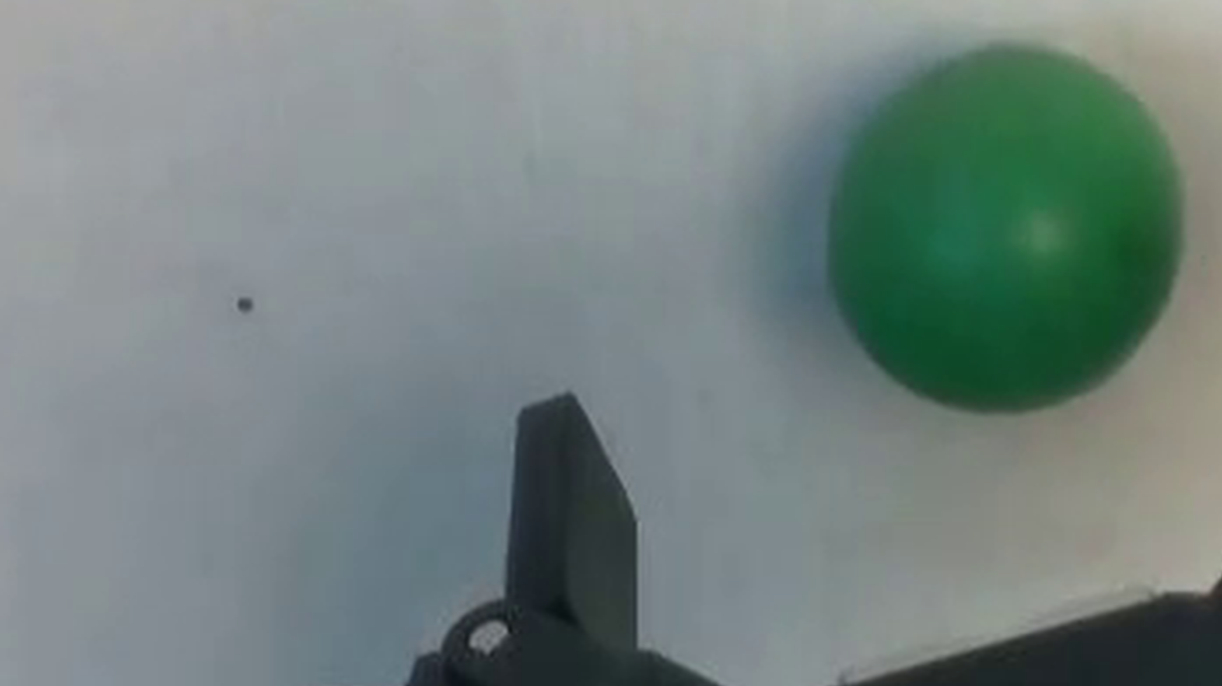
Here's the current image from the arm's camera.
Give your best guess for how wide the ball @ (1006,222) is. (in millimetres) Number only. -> 42
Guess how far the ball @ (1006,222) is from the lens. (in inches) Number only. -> 9.6
